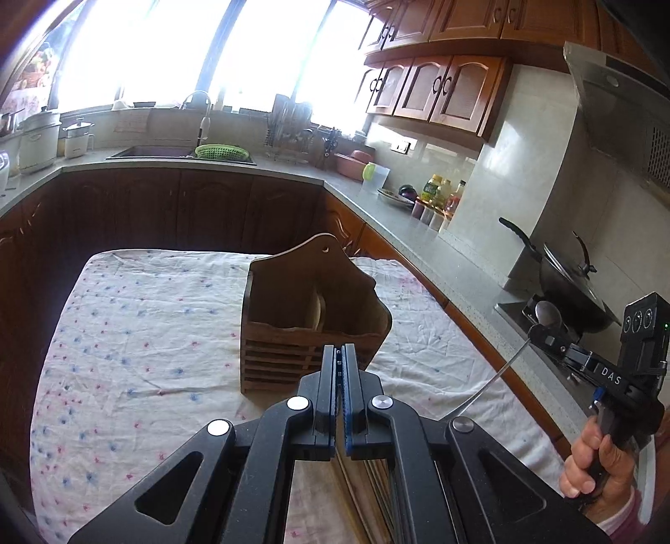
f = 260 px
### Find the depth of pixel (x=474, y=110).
0.728 meters

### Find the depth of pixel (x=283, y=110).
1.201 meters

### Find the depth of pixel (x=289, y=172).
1.155 meters

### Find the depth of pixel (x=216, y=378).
0.268 meters

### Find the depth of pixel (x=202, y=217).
1.078 meters

